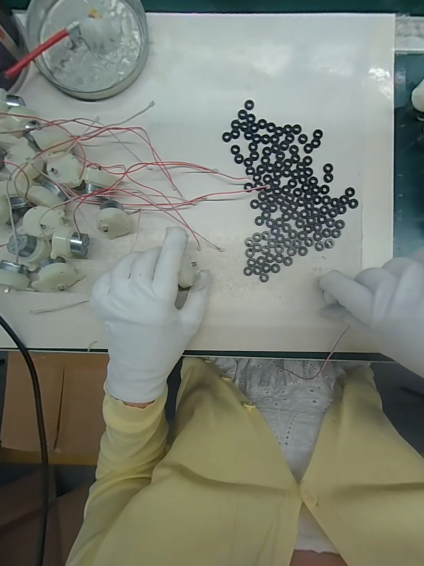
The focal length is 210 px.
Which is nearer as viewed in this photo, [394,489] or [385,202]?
[394,489]

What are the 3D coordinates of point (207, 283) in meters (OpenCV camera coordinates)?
(-0.005, 0.001, 0.222)

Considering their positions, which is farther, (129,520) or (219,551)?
(129,520)

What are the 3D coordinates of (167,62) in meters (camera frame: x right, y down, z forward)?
(-0.051, -0.253, 0.242)

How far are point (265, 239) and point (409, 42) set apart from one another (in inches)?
10.90

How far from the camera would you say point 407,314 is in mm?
147

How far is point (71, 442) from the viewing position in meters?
0.49

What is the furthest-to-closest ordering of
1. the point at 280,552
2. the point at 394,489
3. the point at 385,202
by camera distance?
the point at 385,202 → the point at 394,489 → the point at 280,552

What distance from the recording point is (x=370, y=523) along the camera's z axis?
0.14 metres

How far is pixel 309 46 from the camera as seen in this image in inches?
9.40

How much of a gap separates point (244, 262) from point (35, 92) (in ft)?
1.01

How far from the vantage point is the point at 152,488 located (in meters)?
0.17

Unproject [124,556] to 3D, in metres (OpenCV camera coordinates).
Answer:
(-0.059, 0.184, 0.142)

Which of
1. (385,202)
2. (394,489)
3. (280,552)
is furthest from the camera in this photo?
(385,202)

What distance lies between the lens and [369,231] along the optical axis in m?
0.24

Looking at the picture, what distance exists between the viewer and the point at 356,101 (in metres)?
0.24

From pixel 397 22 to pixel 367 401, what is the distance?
1.429 ft

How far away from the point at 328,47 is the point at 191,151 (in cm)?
19.4

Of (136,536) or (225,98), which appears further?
(225,98)

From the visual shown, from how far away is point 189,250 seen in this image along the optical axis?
241mm

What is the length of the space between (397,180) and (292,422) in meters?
0.29

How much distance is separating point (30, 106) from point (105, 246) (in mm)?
179

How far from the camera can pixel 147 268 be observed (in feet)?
0.64
